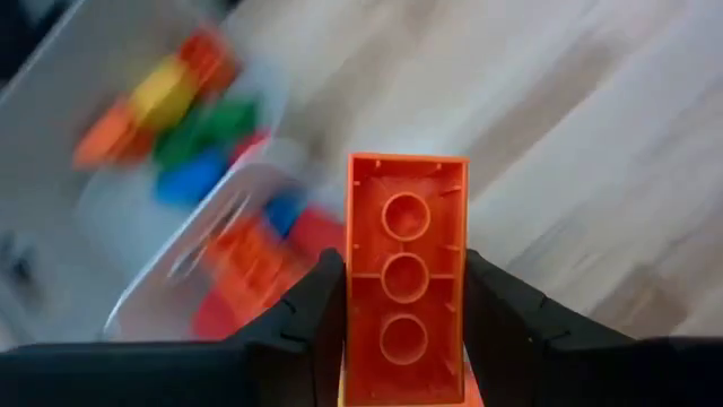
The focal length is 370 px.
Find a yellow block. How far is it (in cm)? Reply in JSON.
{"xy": [162, 96], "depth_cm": 24.7}
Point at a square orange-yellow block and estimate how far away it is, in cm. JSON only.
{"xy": [207, 55], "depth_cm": 24.5}
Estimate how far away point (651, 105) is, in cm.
21.9
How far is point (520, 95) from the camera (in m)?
0.23
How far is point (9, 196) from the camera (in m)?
0.24
